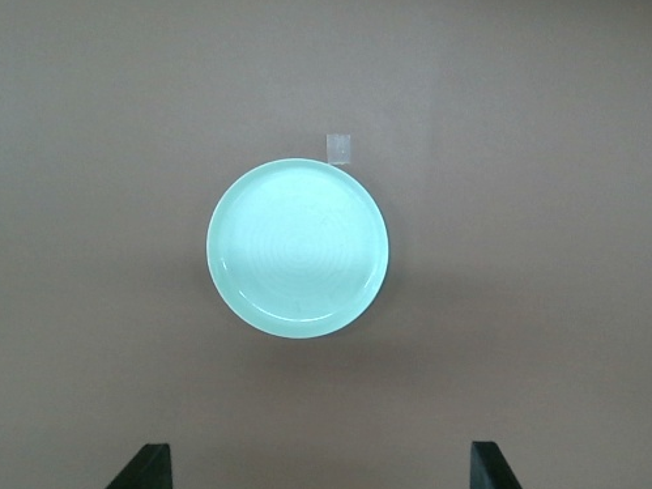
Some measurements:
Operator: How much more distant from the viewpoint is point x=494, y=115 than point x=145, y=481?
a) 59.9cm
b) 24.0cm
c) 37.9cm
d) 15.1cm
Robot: c
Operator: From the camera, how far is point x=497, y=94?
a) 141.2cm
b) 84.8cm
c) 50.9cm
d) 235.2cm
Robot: c
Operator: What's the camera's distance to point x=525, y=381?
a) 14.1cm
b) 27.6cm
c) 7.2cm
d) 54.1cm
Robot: d
